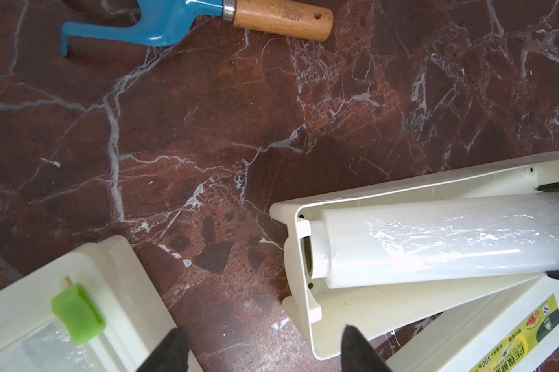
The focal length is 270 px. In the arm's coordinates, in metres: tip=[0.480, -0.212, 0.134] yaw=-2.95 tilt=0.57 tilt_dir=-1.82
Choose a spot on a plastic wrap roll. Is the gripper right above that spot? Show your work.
Plastic wrap roll: pixel (489, 236)
Spot straight below the gripper: (223, 265)
Gap right in the picture ≈ 0.163 m
Gap up in the picture ≈ 0.025 m
Picture right, in the arm's axes = (cos(yaw), sin(yaw)) = (cos(-2.95), sin(-2.95)) = (-0.982, -0.190)
Picture up, in the arm's axes = (-sin(yaw), cos(yaw)) = (0.190, -0.982)
Move = gap right × picture right + gap up × picture up = 0.163 × (-0.982, -0.190) + 0.025 × (0.190, -0.982) = (-0.155, -0.056) m
New position = tip + move = (0.480, -0.212) + (-0.155, -0.056) = (0.325, -0.268) m
Distance to move = √((-0.155)² + (-0.056)²) = 0.165 m
Lined up (within 0.02 m)? 0.165 ≥ 0.02, so no
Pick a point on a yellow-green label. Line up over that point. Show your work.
Yellow-green label: pixel (497, 363)
Spot straight below the gripper: (223, 265)
Gap right in the picture ≈ 0.250 m
Gap up in the picture ≈ -0.094 m
Picture right, in the arm's axes = (cos(yaw), sin(yaw)) = (cos(-2.95), sin(-2.95)) = (-0.982, -0.190)
Picture up, in the arm's axes = (-sin(yaw), cos(yaw)) = (0.190, -0.982)
Move = gap right × picture right + gap up × picture up = 0.250 × (-0.982, -0.190) + (-0.094) × (0.190, -0.982) = (-0.263, 0.045) m
New position = tip + move = (0.480, -0.212) + (-0.263, 0.045) = (0.217, -0.167) m
Distance to move = √((-0.263)² + 0.045²) = 0.267 m
Lined up to begin with (within 0.02 m)? 0.267 ≥ 0.02, so no
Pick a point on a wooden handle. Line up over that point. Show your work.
Wooden handle: pixel (266, 13)
Spot straight below the gripper: (223, 265)
Gap right in the picture ≈ 0.026 m
Gap up in the picture ≈ 0.177 m
Picture right, in the arm's axes = (cos(yaw), sin(yaw)) = (cos(-2.95), sin(-2.95)) = (-0.982, -0.190)
Picture up, in the arm's axes = (-sin(yaw), cos(yaw)) = (0.190, -0.982)
Move = gap right × picture right + gap up × picture up = 0.026 × (-0.982, -0.190) + 0.177 × (0.190, -0.982) = (0.008, -0.179) m
New position = tip + move = (0.480, -0.212) + (0.008, -0.179) = (0.488, -0.391) m
Distance to move = √(0.008² + (-0.179)²) = 0.179 m
Lined up to begin with (within 0.02 m)? 0.179 ≥ 0.02, so no
